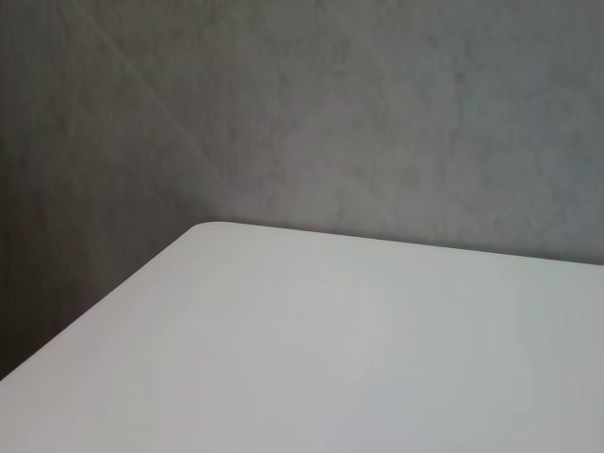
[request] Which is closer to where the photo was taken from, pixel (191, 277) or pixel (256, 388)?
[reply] Pixel (256, 388).
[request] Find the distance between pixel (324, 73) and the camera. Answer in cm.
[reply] Approximately 47.1cm.
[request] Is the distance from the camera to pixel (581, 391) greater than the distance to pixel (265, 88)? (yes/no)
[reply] No.
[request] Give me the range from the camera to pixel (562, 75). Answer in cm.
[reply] Approximately 41.8cm.
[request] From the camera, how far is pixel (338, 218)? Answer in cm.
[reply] Approximately 51.9cm.
